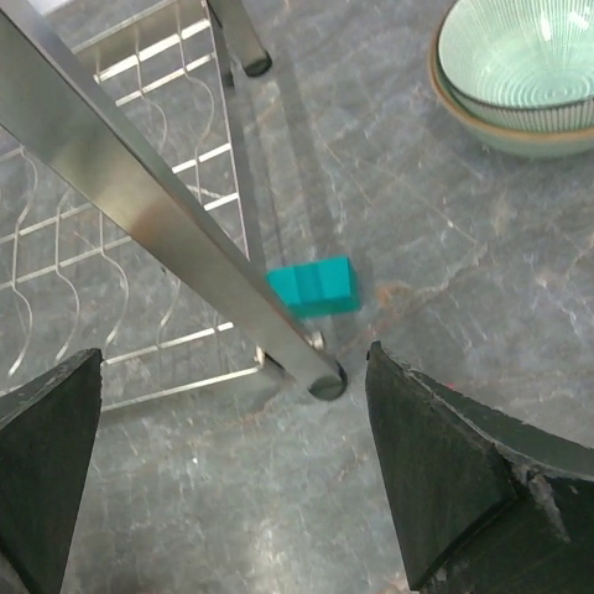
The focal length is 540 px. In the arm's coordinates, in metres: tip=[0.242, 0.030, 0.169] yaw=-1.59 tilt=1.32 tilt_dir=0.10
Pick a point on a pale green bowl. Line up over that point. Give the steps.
Pale green bowl: pixel (556, 64)
Spot straight below the gripper: (361, 442)
Offset right in the image ≈ 0.130 m
Offset up in the image ≈ 0.187 m
Image right, in the arm's axes = (cos(yaw), sin(yaw)) = (cos(-1.59), sin(-1.59)) = (-0.019, -1.000)
Image up, in the arm's axes = (-sin(yaw), cos(yaw)) = (1.000, -0.019)
Move = offset right × image right + offset up × image up = 0.130 × (-0.019, -1.000) + 0.187 × (1.000, -0.019) = (0.185, -0.134) m
Goal = tip + move = (0.242, 0.030) + (0.185, -0.134) = (0.427, -0.104) m
Distance to move = √(0.185² + (-0.134)²) = 0.228 m
Already lined up (within 0.02 m)? 0.228 ≥ 0.02, so no
